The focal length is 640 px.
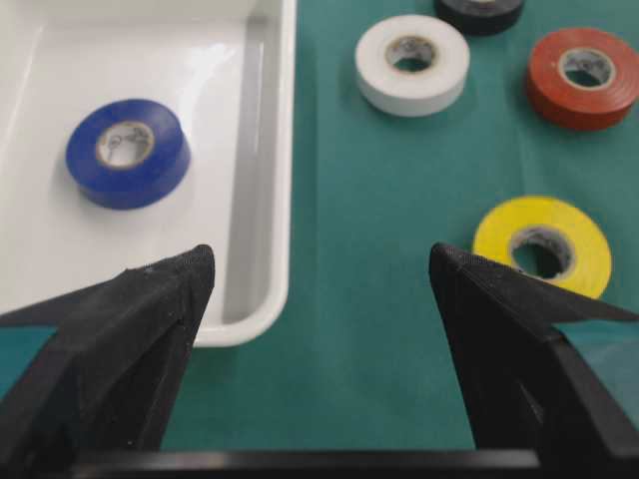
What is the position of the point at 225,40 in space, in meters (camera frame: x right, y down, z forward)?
(-0.063, -0.146, 0.474)

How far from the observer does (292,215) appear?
397 millimetres

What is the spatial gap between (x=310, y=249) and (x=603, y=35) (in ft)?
0.818

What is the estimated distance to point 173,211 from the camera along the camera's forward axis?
0.404 metres

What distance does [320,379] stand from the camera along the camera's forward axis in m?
0.346

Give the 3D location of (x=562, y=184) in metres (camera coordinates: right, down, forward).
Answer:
(0.158, -0.032, 0.396)

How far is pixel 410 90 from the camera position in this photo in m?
0.417

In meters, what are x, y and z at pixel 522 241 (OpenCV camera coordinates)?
(0.123, 0.004, 0.367)

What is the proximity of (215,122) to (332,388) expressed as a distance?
20.1 centimetres

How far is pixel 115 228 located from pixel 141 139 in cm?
6.2

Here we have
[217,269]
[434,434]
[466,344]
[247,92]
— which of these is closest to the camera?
[466,344]

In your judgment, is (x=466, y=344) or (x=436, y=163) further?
(x=436, y=163)

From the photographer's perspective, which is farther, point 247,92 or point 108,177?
point 247,92

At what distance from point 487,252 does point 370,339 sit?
82 mm

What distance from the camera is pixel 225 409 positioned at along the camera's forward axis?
342 mm

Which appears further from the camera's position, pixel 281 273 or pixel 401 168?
pixel 401 168

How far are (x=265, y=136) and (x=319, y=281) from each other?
0.109 m

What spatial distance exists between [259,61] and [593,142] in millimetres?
236

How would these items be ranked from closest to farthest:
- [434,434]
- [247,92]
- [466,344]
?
[466,344], [434,434], [247,92]

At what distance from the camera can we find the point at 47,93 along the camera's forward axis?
460mm

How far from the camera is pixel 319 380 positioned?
34.6 cm

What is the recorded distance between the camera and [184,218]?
40.0 centimetres

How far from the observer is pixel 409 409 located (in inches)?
13.20
